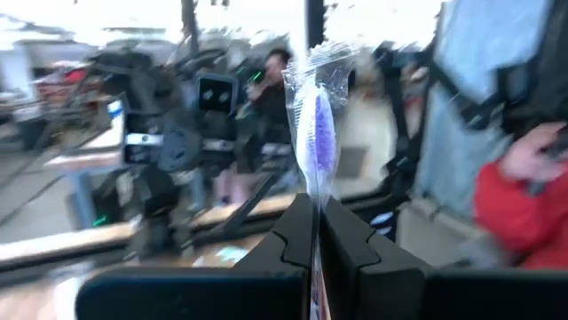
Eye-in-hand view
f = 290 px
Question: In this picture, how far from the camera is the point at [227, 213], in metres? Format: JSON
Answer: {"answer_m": 0.731}

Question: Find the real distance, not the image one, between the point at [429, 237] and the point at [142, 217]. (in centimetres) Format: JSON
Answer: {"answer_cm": 204.0}

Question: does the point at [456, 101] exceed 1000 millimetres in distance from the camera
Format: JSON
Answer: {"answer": false}

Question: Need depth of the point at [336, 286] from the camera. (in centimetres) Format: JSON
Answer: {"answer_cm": 7.5}

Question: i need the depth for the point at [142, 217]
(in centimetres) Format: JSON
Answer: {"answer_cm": 55.8}

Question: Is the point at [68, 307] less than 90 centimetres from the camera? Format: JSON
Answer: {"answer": true}

